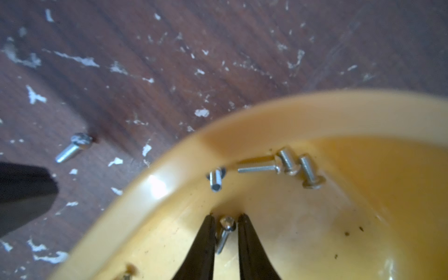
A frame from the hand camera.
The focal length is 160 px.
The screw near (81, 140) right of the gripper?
No.
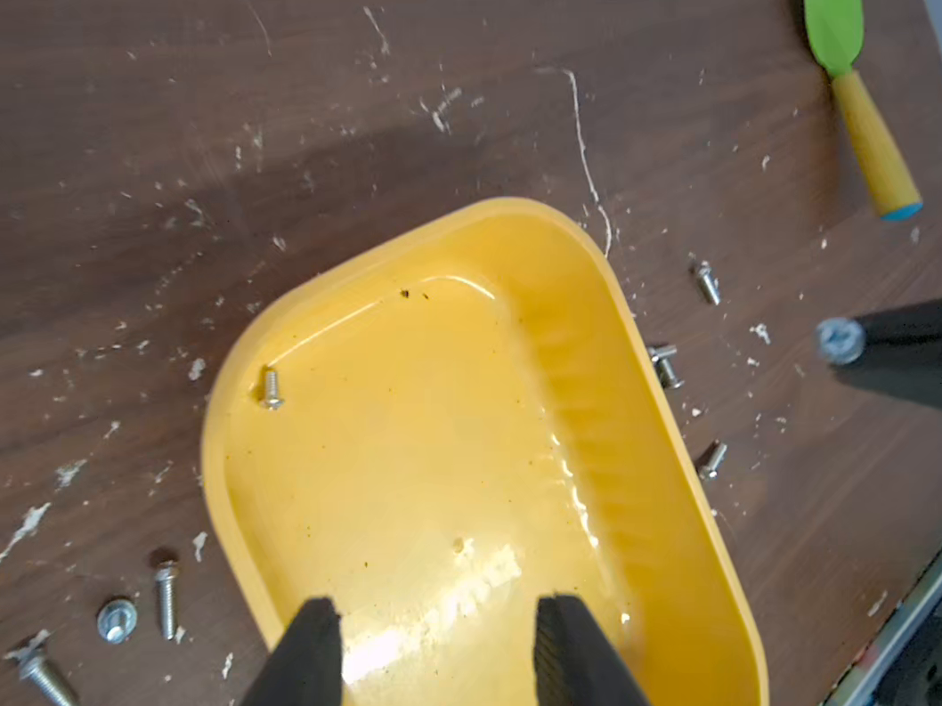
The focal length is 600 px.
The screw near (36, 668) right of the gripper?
No.
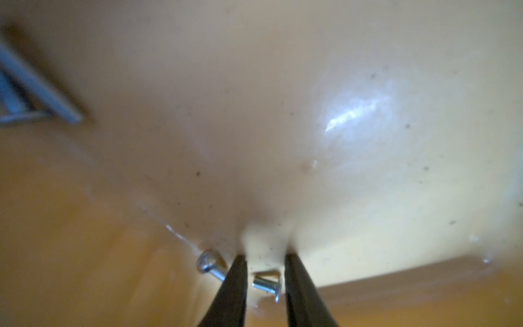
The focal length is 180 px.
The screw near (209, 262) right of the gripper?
No.
